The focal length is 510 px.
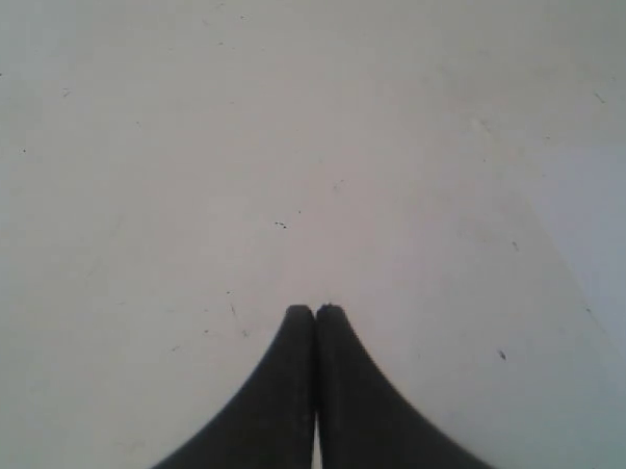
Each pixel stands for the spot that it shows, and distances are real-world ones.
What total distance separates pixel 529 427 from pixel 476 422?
22 millimetres

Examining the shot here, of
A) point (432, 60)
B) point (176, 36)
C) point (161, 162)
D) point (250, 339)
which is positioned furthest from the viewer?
point (176, 36)

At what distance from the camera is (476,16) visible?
20.57 inches

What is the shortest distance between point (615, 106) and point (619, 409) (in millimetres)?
267

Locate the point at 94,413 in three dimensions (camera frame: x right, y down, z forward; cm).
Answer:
(-9.7, 7.9, 23.4)

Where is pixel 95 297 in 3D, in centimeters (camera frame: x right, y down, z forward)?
(-11.7, 3.4, 27.8)

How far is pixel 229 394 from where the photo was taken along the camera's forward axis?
0.239m

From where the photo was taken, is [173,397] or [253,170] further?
[253,170]

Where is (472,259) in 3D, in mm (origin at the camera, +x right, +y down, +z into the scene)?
(91, 14, 294)

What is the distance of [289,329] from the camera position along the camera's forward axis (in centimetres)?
10.3

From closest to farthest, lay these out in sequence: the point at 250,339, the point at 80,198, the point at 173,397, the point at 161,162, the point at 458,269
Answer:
the point at 173,397
the point at 250,339
the point at 458,269
the point at 80,198
the point at 161,162

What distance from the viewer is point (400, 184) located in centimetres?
34.1

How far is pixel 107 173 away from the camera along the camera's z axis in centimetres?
35.5

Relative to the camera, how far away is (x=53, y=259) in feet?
0.979

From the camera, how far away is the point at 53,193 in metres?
0.340

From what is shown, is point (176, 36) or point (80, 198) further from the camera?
point (176, 36)

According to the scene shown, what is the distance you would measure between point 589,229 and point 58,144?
1.202 ft

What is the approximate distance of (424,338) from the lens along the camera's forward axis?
10.15 inches

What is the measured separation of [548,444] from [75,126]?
0.375m

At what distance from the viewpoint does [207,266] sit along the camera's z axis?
293mm

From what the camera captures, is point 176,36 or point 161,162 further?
point 176,36

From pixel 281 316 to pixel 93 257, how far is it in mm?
119

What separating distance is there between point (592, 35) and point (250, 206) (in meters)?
0.388
